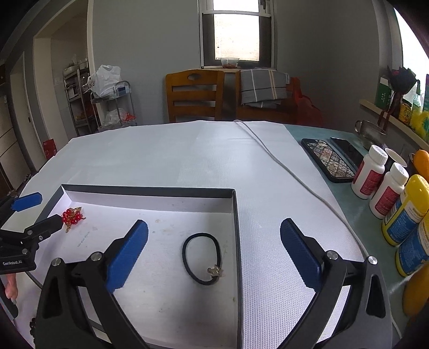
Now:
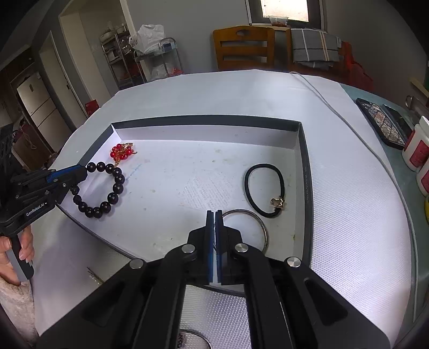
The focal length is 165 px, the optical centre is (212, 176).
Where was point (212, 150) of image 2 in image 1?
[152, 220]
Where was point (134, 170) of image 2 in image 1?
[84, 238]
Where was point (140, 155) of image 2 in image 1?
[89, 221]
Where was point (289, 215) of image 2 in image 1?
[227, 280]
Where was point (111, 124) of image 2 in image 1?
[61, 185]
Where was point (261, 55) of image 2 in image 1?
[210, 99]
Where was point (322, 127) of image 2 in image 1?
[262, 181]
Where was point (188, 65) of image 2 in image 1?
[140, 109]
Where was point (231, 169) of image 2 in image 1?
[170, 240]
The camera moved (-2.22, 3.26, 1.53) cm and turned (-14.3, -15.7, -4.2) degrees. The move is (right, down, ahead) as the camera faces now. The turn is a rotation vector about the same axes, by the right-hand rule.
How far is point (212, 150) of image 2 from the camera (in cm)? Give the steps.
In image 1: (152, 220)
Lens distortion: too large to triangulate
Depth by eye: about 20.4 cm
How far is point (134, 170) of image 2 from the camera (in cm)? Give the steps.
In image 1: (84, 238)
Lens distortion: too large to triangulate
Depth by eye: about 20.9 cm
